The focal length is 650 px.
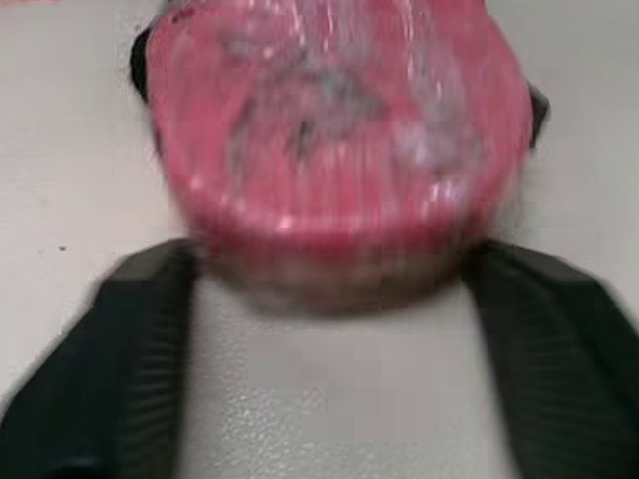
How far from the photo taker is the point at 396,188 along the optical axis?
0.085 metres

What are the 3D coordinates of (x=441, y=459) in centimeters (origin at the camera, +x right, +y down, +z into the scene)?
(1.6, 3.0, 9.0)

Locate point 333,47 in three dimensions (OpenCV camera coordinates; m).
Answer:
(0.002, -0.029, 0.097)

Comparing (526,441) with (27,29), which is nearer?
(526,441)

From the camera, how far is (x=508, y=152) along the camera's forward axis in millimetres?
89

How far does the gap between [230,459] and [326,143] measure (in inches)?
1.77

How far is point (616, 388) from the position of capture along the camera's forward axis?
6.9 cm

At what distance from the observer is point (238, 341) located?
0.314 ft

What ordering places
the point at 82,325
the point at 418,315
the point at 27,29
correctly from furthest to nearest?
the point at 27,29, the point at 418,315, the point at 82,325

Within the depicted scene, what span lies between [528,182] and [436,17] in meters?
0.031

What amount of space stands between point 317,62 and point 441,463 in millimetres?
59

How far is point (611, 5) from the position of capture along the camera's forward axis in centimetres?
12.6

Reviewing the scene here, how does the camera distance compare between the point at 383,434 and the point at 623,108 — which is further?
the point at 623,108

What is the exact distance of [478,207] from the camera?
8.7 cm

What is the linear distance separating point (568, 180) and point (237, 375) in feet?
0.202

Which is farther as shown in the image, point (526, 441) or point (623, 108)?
point (623, 108)

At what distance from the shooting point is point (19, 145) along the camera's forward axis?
10.7 centimetres

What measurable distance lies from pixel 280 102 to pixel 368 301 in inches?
1.25

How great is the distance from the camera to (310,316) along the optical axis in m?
0.097

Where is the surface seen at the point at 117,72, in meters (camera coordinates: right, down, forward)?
(-0.037, -0.030, 0.114)

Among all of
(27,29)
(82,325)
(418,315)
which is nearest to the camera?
(82,325)

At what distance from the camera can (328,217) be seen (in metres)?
0.083
